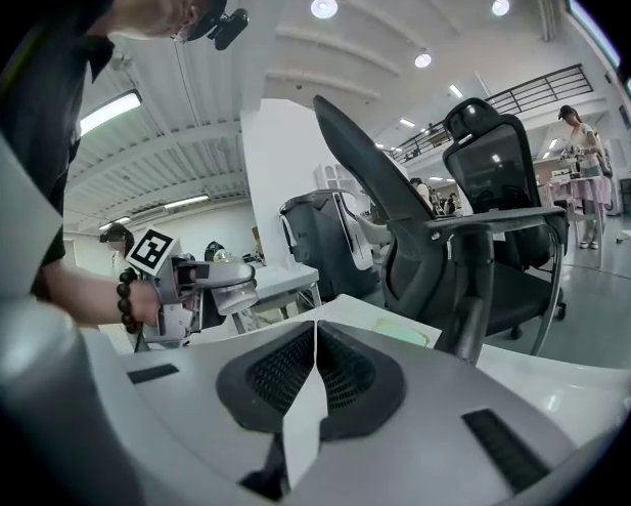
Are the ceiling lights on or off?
The ceiling lights are on.
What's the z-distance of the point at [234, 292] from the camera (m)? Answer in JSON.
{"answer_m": 0.21}
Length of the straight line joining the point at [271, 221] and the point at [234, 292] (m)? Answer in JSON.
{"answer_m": 1.50}
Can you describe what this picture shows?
A wide-angle view of a bright, high-ceilinged indoor workspace, with a grey gripper in the foreground, black office chairs, white tables, a person on the left holding a device with a black-and-white marker, and other people in the background.
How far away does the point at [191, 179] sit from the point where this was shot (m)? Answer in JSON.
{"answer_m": 2.77}
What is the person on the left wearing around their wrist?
A bracelet of dark round beads is around their wrist.
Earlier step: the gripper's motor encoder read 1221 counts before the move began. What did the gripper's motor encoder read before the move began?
It read 1221 counts.
